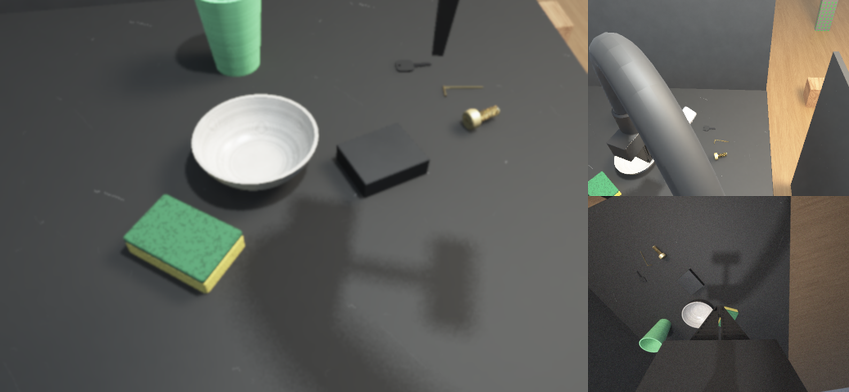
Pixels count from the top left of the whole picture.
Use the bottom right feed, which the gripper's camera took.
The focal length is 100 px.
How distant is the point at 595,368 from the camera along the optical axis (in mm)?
422

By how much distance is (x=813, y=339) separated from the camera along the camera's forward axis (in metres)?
1.826

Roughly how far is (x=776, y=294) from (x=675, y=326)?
48.8 centimetres

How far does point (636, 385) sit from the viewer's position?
0.546 m

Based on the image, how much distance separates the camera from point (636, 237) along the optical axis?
31.4 cm

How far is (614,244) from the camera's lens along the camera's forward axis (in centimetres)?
32.0

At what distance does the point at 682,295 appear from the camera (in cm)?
41.1

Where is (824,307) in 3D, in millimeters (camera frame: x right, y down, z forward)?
(1617, 202, 1497)

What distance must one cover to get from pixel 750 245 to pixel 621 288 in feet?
1.693

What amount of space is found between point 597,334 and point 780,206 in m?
0.882

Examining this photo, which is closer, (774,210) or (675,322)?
(774,210)

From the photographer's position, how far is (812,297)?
1415 mm

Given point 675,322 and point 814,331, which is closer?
point 675,322

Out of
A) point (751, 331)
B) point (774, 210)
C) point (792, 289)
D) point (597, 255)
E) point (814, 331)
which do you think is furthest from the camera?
point (814, 331)

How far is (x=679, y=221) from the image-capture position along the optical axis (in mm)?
298

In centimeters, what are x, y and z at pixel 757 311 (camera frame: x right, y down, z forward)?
(18.4, 8.3, 45.9)

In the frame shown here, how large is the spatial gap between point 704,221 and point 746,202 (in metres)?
0.130

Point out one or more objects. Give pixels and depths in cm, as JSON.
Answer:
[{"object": "box", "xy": [690, 281], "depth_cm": 36.0}, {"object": "bowl", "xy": [696, 313], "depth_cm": 45.0}, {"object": "bolt", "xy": [659, 252], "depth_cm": 32.1}, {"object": "cup", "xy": [656, 334], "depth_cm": 37.5}, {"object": "hex key", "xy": [644, 259], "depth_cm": 34.1}]
